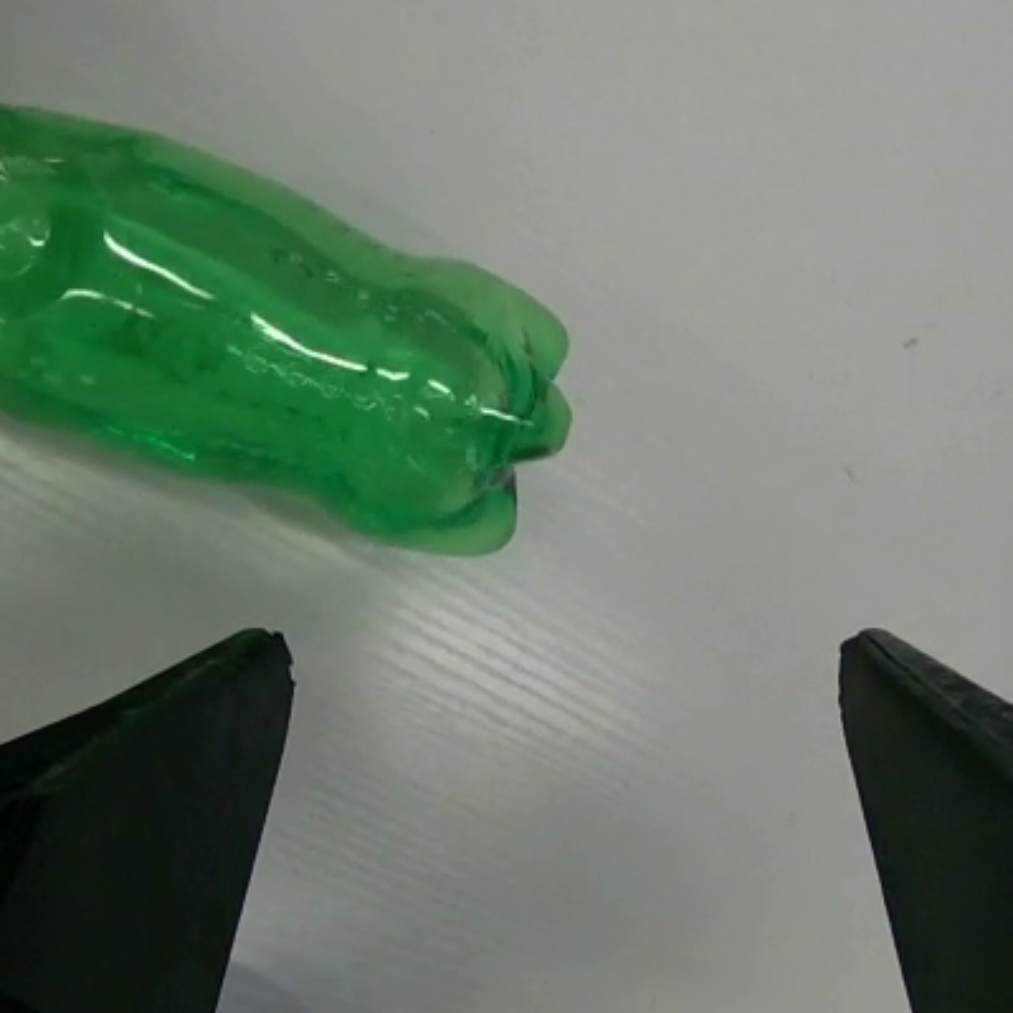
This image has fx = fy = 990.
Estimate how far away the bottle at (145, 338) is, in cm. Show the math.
True size ≈ 5.5 cm
Edge pixels: (110, 444), (208, 154)
Size in pixels = √((208 − 110)² + (444 − 154)²) = 306 px
Distance = focal length × true size ÷ size in pixels = 990 × 5.5 ÷ 306 = 17.8 cm
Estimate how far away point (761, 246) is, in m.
0.289
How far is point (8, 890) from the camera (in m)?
0.081
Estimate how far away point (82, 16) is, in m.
0.205
